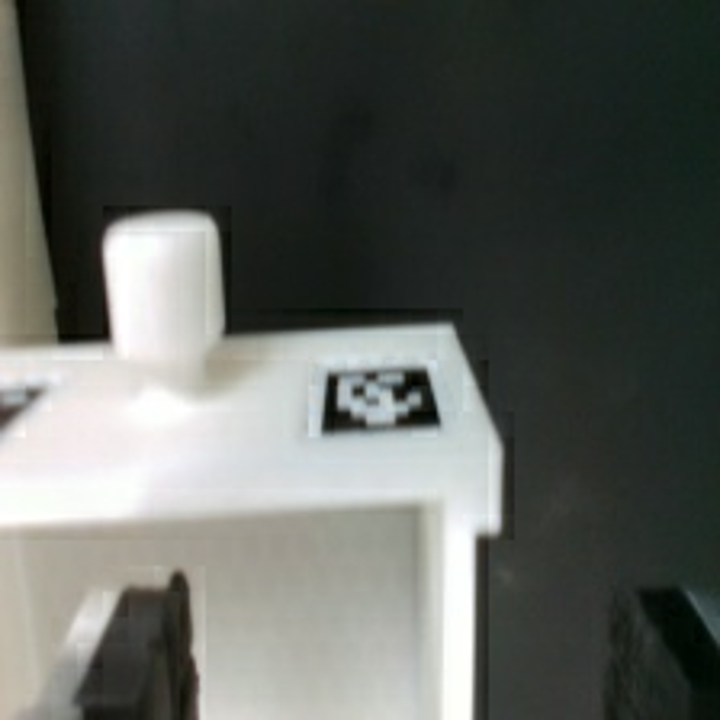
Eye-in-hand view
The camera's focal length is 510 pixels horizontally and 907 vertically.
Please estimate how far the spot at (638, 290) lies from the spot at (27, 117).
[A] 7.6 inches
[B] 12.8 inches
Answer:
[A]
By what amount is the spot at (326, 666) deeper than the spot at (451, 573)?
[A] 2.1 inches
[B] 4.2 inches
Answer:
[A]
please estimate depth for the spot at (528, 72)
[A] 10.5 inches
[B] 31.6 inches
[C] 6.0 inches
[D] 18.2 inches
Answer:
[C]
